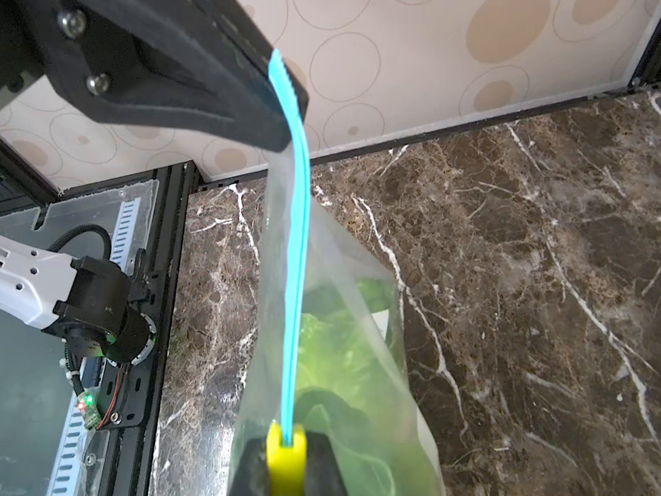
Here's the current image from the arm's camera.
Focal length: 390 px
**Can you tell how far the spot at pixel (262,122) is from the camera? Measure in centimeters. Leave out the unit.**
10.3

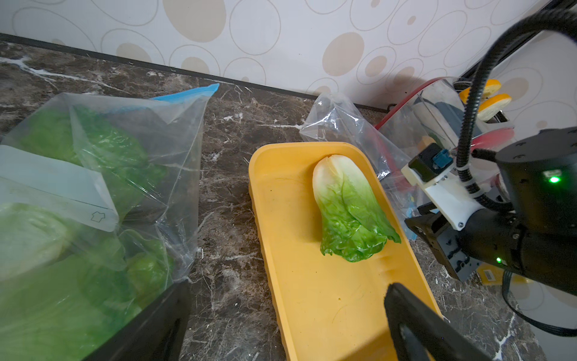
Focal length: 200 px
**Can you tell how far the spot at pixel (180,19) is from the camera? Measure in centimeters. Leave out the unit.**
37.2

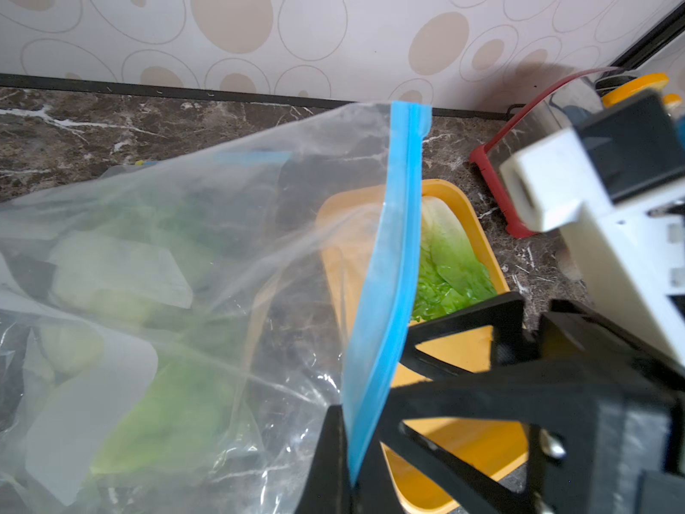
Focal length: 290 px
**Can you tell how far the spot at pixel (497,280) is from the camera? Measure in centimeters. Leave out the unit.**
40.3

